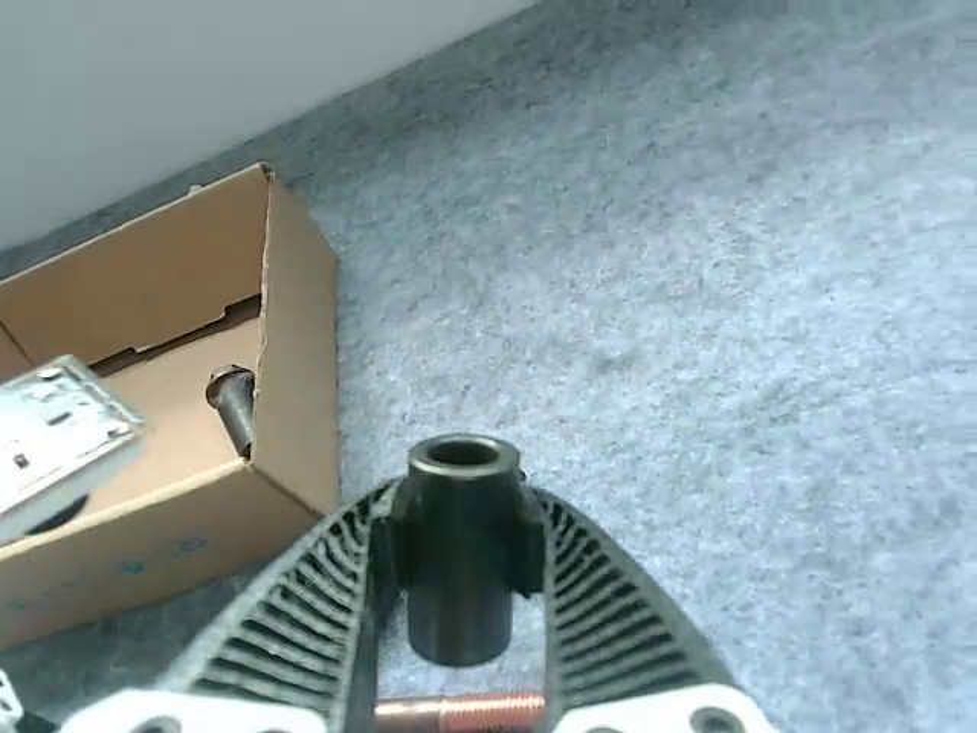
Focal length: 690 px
**Question:** How much jaw opening does the black sleeve at column 455, row 541 require?
A. 39 millimeters B. 23 millimeters
**Answer:** B. 23 millimeters

**Question:** What's the physical length of the black sleeve at column 455, row 541?
A. 37 millimeters B. 67 millimeters C. 122 millimeters
**Answer:** A. 37 millimeters

**Question:** Let me know the depth of the black sleeve at column 455, row 541.
A. 58 millimeters B. 186 millimeters C. 104 millimeters
**Answer:** C. 104 millimeters

